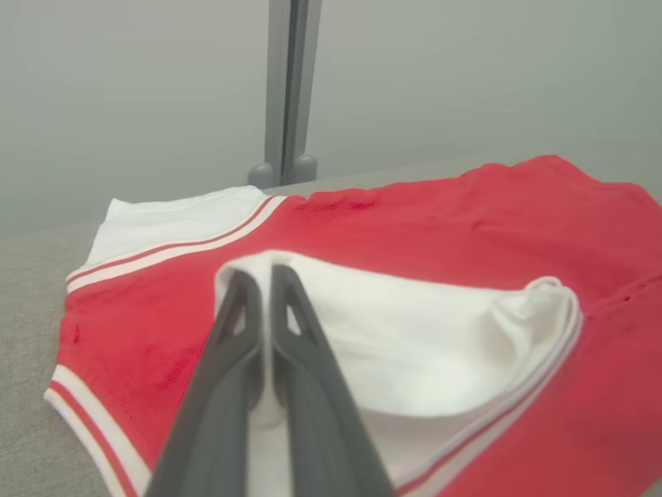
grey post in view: yes
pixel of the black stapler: not in the image
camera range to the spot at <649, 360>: 22.1 centimetres
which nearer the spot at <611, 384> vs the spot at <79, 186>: the spot at <611, 384>
